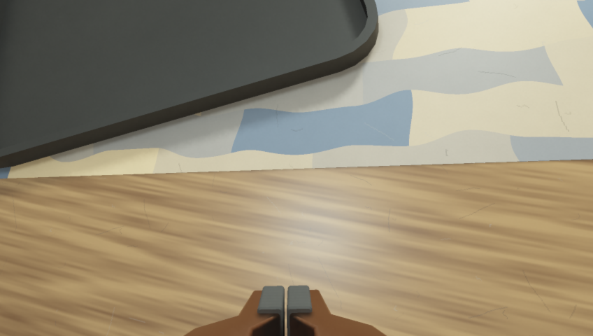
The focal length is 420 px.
In the left-right direction, the tray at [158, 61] is displaced from the claw by 0.089 m left.
In the left-right direction, the spot at [32, 12] is displaced from the claw by 0.207 m left.
In the left-right direction, the spot at [4, 247] is displaced from the claw by 0.168 m left.
In the left-right direction, the spot at [399, 306] is displaced from the claw by 0.050 m right.
From the hand camera's perspective, the tray is offset from the gripper centerline by 0.121 m up.
